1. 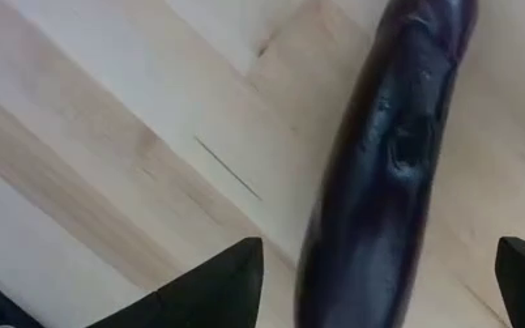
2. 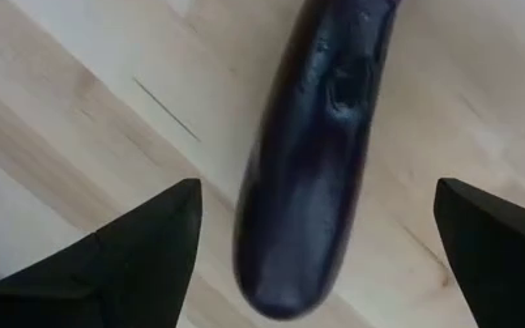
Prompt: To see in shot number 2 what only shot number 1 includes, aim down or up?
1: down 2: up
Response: 2

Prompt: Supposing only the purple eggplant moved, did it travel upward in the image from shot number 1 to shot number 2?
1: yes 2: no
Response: 1

